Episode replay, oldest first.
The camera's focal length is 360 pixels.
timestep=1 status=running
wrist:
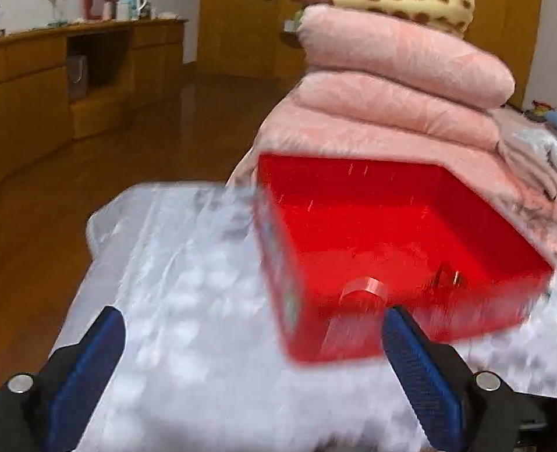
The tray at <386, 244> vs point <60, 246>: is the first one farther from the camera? no
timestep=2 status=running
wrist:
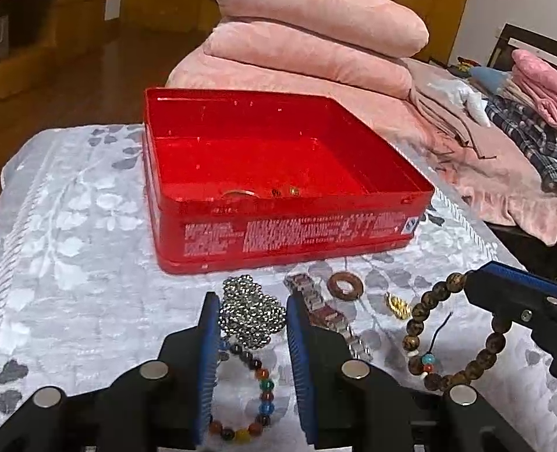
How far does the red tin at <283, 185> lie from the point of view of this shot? 392 millimeters
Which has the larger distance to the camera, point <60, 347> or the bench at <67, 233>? the bench at <67, 233>
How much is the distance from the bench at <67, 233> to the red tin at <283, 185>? 229 millimeters
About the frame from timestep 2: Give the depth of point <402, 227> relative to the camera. 323 millimeters
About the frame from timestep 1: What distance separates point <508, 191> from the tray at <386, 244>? 619 millimeters
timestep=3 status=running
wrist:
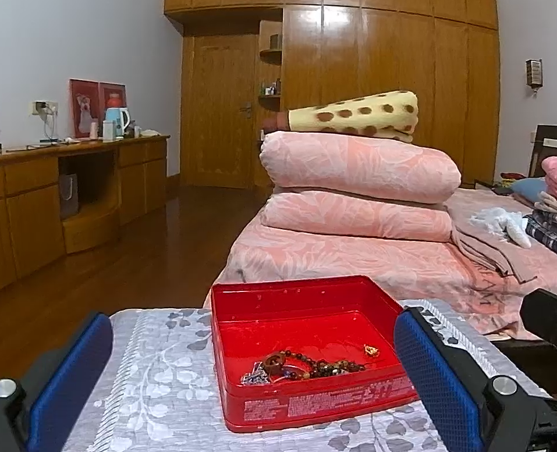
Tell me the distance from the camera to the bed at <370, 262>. 973 millimeters
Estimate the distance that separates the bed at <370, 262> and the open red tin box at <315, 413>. 681 millimeters
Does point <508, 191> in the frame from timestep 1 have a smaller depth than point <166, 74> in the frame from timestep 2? yes
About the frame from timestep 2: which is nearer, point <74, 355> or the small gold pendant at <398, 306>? point <74, 355>
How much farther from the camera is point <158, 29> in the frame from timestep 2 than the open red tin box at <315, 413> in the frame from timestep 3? 2957 millimeters
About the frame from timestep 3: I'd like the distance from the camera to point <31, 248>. 1463 millimeters
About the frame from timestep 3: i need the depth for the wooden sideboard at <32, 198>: 1445 millimeters
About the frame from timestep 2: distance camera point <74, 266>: 237 millimeters
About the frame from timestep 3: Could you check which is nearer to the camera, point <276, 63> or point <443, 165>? point <443, 165>
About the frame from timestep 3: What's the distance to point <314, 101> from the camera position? 3340 millimeters
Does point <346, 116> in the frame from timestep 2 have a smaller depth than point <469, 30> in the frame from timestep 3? yes
